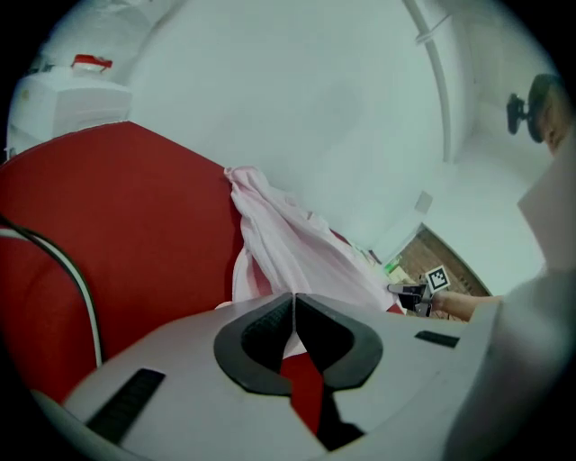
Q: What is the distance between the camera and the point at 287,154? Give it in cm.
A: 47.3 cm
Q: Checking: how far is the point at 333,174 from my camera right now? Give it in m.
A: 0.597 m
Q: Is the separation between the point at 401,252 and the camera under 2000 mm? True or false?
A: true
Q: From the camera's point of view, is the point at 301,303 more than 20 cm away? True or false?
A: false
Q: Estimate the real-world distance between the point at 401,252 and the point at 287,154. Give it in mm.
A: 1653 mm
